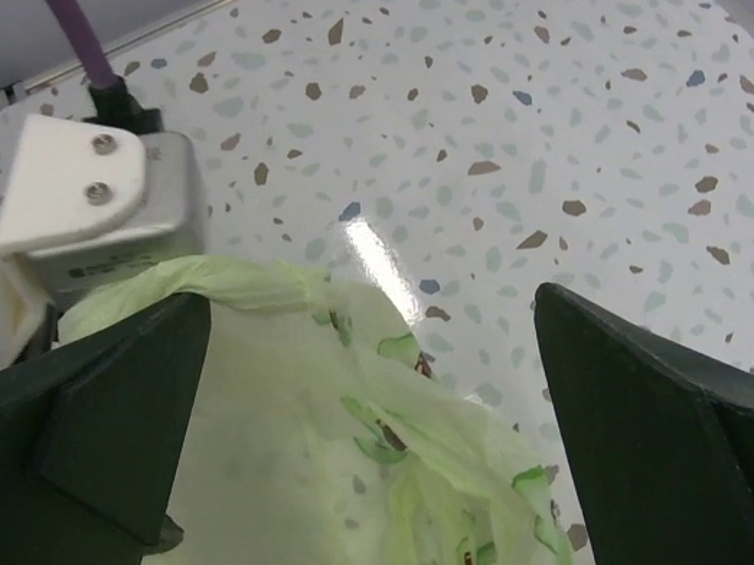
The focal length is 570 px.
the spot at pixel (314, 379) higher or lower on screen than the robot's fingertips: lower
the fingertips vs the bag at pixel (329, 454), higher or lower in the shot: higher
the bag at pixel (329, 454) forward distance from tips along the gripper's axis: 5.2 cm
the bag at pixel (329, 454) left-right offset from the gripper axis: 3.1 cm left
